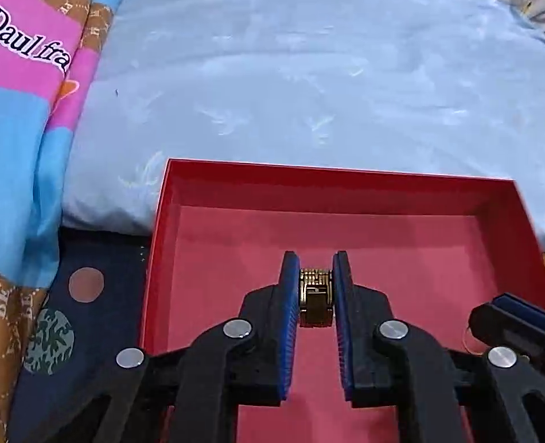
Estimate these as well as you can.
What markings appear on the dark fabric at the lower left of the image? Round spots, one with a leafy design
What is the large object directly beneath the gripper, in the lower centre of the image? An open red tray or box
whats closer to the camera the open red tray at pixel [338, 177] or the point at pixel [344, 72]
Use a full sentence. From the camera's viewpoint, the closer of the open red tray at pixel [338, 177] and the point at pixel [344, 72] is the open red tray.
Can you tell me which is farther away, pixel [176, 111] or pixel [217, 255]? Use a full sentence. Of pixel [176, 111] and pixel [217, 255], the more distant from the viewpoint is pixel [176, 111].
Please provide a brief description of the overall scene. A black two-fingered gripper holds a small gold-coloured metal item above a red, shallow, open container. Pale blue fabric lies behind the container, and colourful printed fabric and dark fabric are visible on the left.
